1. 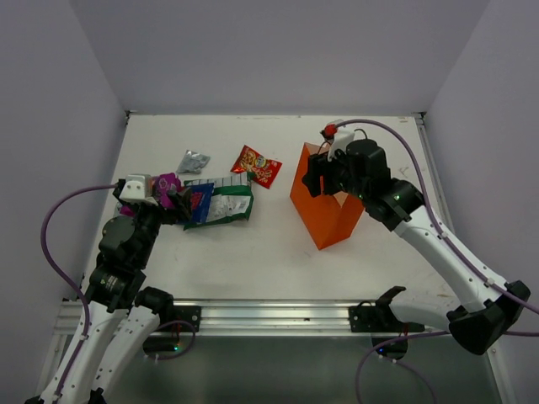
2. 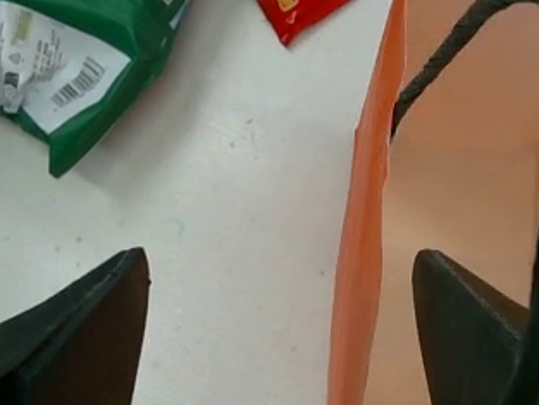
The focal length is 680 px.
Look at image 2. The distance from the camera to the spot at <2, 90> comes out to 405 mm.
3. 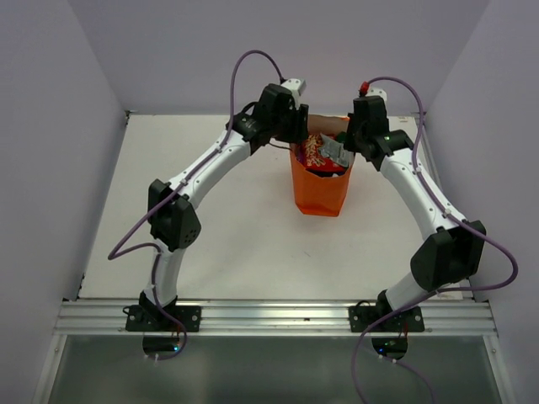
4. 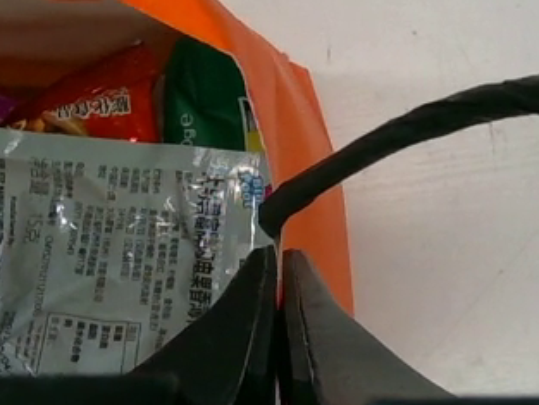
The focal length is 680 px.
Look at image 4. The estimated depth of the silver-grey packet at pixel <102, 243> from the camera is 181 mm.
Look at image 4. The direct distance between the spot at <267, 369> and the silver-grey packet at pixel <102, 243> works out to 106 mm.
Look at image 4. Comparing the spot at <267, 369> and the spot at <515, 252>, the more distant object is the spot at <515, 252>.
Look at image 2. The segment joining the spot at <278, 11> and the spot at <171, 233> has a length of 159 mm.
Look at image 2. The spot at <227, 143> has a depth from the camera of 439 mm.
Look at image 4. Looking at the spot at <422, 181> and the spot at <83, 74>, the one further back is the spot at <422, 181>.
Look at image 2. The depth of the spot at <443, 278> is 127 mm.
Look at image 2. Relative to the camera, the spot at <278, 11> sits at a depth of 435 mm.
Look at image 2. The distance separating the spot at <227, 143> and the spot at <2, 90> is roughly 140 mm.
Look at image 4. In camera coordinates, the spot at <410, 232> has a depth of 371 mm.
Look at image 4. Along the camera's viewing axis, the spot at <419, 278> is 370 mm out.
